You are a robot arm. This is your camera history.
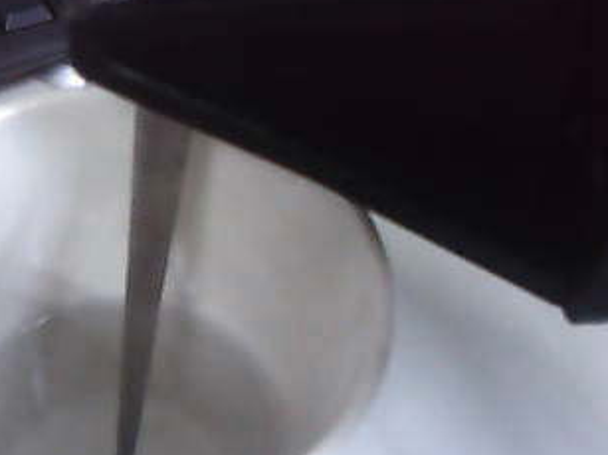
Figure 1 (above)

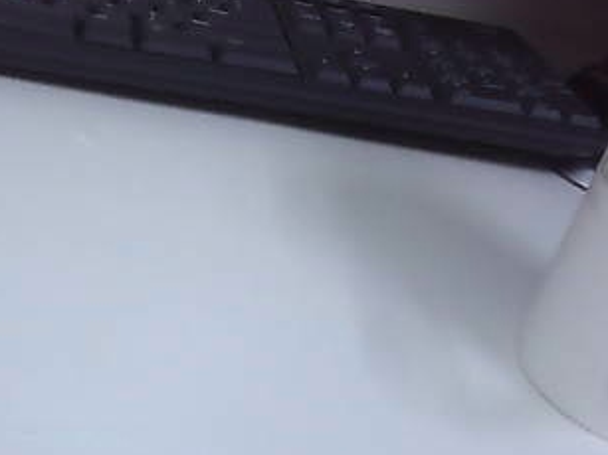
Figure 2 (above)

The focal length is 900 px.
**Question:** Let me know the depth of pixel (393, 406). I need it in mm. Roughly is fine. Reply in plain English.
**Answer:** Estimated at 265 mm.

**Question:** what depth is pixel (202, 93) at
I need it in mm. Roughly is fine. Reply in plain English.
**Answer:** I'd say 390 mm.

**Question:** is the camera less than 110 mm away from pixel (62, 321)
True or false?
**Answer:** false

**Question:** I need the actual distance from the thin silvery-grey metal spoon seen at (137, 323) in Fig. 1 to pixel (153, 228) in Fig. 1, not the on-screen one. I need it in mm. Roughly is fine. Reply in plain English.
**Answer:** Around 21 mm, point to point.

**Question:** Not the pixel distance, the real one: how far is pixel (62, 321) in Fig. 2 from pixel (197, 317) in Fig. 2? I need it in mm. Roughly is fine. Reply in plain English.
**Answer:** I get 43 mm.

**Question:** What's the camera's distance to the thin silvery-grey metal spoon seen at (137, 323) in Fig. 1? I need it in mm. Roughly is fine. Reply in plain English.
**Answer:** 165 mm from the camera.

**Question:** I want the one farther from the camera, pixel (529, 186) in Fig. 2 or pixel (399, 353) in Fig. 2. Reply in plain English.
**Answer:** Probably pixel (529, 186) in Fig. 2.

